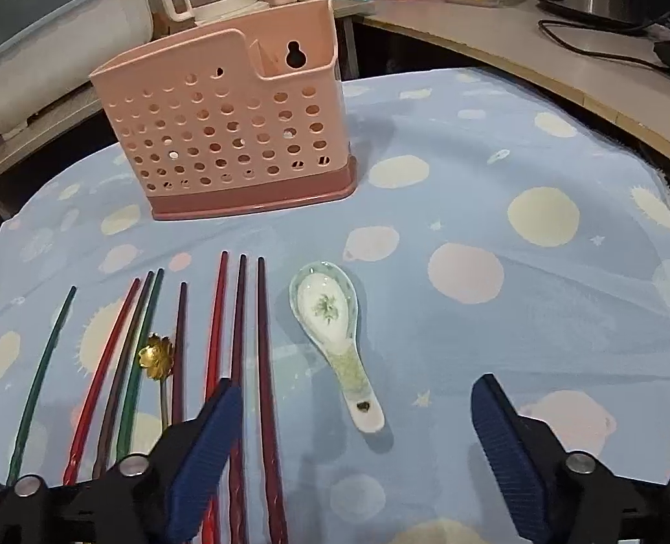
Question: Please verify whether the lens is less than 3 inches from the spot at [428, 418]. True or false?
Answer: False

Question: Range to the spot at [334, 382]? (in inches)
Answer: 8.0 inches

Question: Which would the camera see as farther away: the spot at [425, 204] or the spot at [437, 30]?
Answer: The spot at [437, 30]

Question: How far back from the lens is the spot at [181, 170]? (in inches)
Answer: 11.8 inches

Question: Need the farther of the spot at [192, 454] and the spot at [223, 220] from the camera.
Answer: The spot at [223, 220]

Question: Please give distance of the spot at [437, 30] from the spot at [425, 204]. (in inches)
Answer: 15.5 inches

